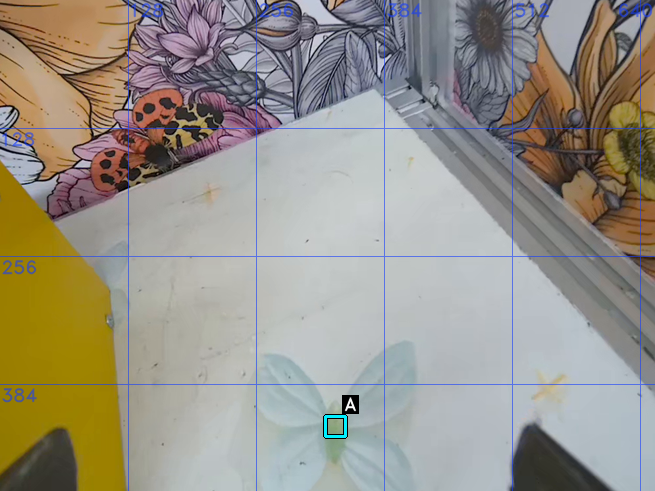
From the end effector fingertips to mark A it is 18.5cm.
